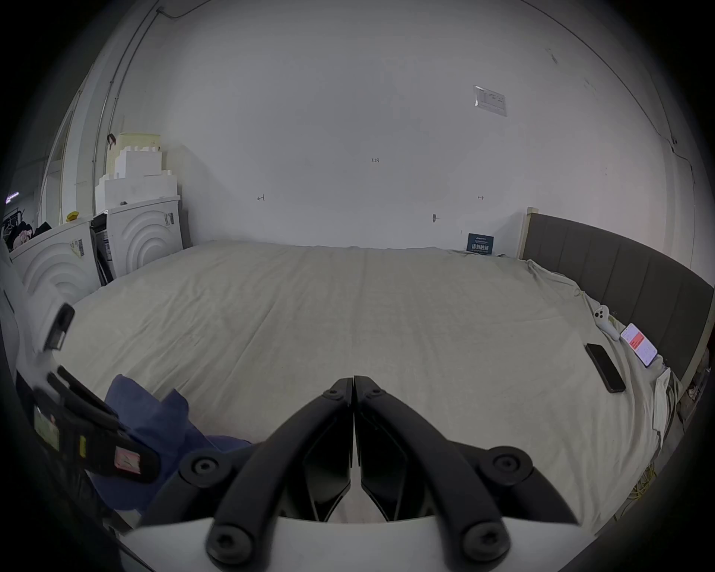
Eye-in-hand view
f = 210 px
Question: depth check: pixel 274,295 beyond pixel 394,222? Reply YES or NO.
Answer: NO

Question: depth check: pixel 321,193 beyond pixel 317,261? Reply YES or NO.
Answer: YES

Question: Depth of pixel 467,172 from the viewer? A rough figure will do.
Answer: 95 cm or so.

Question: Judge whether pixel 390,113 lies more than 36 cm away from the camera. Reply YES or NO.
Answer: YES

